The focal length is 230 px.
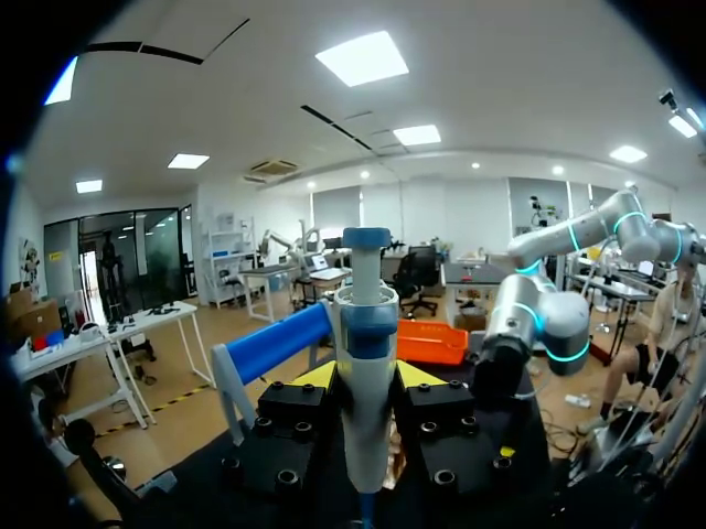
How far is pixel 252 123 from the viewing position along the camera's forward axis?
210.0cm

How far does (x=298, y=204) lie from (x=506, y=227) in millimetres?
5417

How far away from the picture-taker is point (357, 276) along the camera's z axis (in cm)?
9.1

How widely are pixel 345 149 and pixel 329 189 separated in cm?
254.4

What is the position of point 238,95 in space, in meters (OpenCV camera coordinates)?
(-1.188, -1.705, 1.462)

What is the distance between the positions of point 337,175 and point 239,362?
16.243 ft

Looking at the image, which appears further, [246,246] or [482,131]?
[246,246]

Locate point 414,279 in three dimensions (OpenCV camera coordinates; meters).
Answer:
(0.700, 0.045, 3.306)

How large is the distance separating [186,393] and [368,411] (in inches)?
88.27

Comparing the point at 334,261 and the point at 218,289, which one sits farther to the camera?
the point at 334,261

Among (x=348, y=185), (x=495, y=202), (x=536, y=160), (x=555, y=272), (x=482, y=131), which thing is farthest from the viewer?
(x=348, y=185)

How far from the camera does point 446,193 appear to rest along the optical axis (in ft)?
16.229

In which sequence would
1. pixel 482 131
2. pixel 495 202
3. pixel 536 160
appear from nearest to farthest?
pixel 482 131 → pixel 536 160 → pixel 495 202

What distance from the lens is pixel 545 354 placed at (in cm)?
176.5

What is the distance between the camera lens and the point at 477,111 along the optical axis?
2.009 m

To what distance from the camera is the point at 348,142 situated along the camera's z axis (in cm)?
316.6

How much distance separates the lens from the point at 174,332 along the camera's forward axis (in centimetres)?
261.1

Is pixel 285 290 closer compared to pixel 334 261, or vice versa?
pixel 285 290

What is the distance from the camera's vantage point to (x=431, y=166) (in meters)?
4.206

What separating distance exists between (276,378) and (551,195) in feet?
20.495

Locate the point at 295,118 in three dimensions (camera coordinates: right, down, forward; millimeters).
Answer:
(-817, -1844, 2195)

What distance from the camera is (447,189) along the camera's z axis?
4.912 meters

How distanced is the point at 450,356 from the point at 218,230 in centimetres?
488.7
